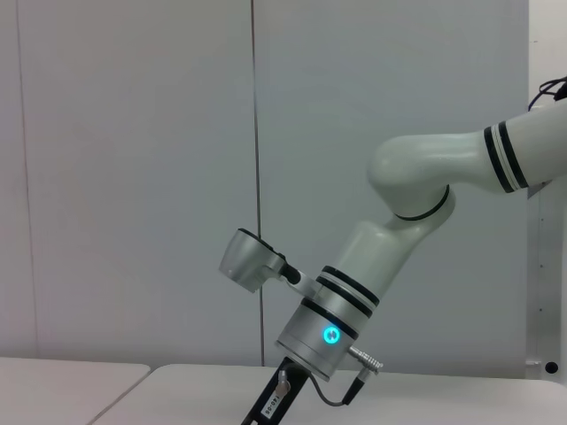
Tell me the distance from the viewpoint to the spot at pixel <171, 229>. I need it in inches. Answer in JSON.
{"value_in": 32.2}
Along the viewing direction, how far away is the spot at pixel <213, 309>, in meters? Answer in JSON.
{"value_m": 0.823}
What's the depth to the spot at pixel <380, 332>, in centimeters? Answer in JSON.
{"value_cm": 78.1}
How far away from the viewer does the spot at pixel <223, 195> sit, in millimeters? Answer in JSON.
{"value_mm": 796}
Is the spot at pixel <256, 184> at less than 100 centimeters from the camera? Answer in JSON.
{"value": true}
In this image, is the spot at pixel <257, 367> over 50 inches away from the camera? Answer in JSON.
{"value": false}
